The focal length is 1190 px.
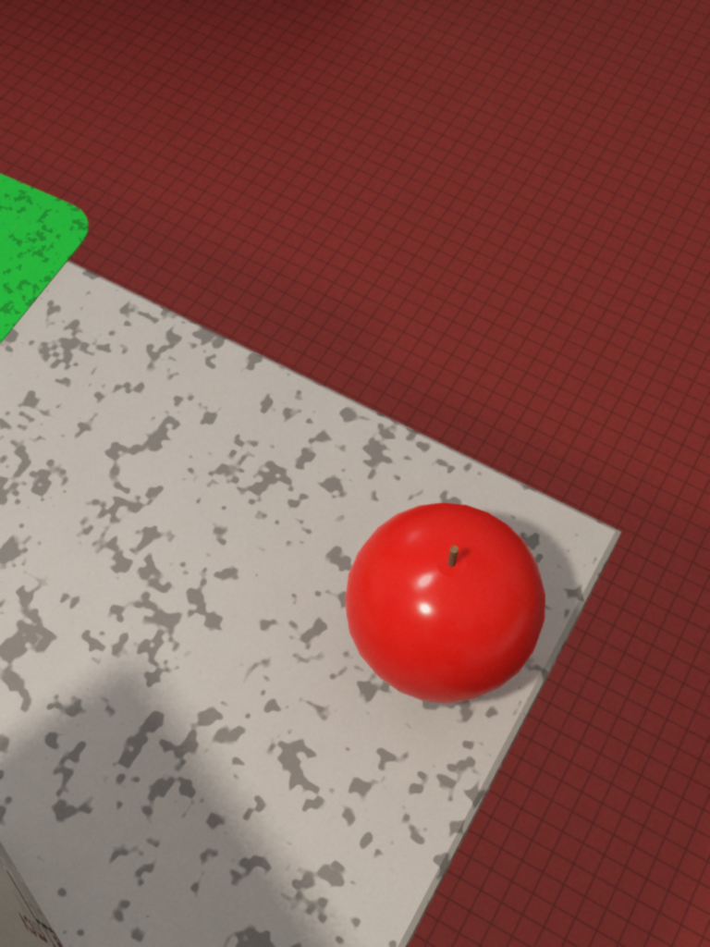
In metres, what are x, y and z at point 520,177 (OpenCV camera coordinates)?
(0.247, -0.441, 1.773)

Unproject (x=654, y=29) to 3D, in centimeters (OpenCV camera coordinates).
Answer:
(48.4, -71.9, 192.7)

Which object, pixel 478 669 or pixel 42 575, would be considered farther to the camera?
pixel 42 575

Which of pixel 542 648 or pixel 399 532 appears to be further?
pixel 542 648

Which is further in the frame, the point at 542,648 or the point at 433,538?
the point at 542,648

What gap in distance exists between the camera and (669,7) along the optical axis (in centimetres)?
195.2

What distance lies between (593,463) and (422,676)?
3.963 ft

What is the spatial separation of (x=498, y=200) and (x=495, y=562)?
4.790ft

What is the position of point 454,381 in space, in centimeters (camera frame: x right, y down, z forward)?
(13.3, -12.3, 159.7)

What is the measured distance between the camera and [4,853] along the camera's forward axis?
0.371 m

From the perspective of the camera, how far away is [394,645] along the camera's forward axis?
365mm

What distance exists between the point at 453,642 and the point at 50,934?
148mm

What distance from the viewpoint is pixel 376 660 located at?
0.373 metres

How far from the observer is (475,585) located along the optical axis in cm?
36.1

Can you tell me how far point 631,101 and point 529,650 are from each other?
1647 mm

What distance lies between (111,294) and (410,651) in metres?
0.213

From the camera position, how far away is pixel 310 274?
1683 mm

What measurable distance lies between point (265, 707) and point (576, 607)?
0.115 metres

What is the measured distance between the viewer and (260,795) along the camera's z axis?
38.9cm

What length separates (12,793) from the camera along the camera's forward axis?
38.9cm

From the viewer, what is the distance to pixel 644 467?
5.034 ft
